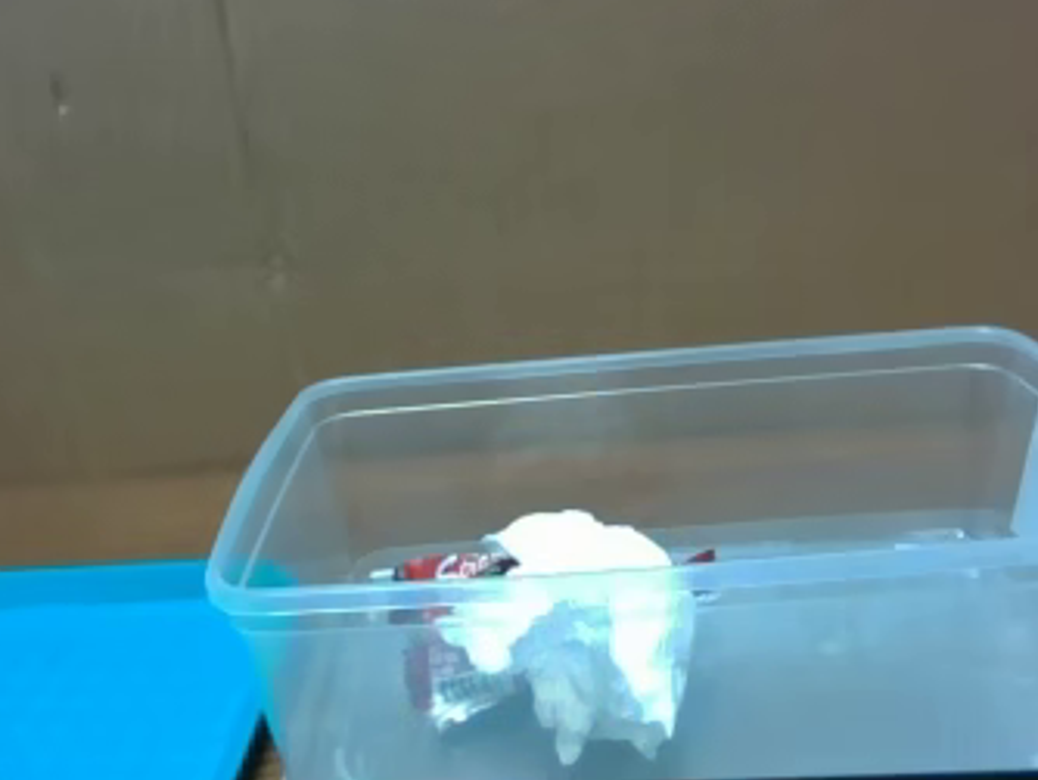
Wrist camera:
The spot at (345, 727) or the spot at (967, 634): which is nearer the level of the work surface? spot at (345, 727)
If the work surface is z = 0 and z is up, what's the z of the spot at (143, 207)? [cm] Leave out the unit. 16.7
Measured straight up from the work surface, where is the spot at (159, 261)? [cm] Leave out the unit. 13.5
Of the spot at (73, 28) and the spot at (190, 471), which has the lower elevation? spot at (190, 471)
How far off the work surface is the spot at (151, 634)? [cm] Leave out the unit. 0.0
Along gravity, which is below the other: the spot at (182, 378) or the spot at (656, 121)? spot at (182, 378)
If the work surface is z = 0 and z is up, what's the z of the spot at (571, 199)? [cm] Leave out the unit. 14.9
